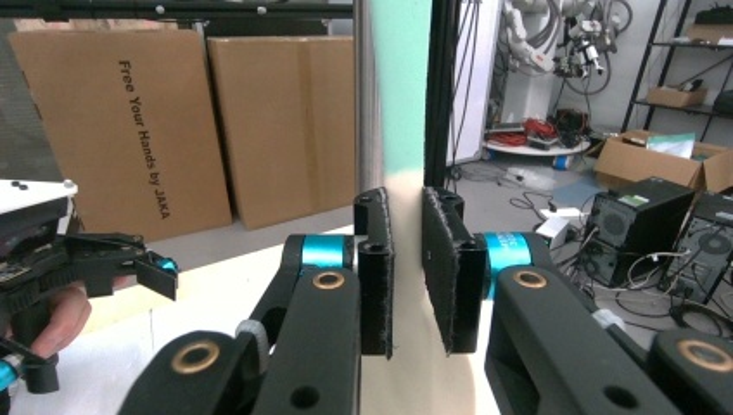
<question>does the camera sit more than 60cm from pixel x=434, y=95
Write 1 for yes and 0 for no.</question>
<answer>1</answer>
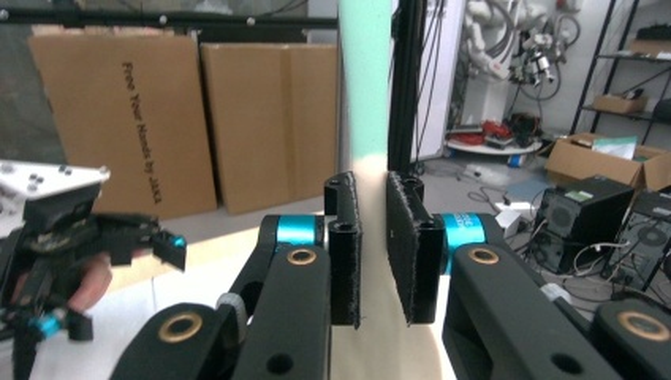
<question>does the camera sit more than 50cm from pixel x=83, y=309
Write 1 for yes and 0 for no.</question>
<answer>0</answer>
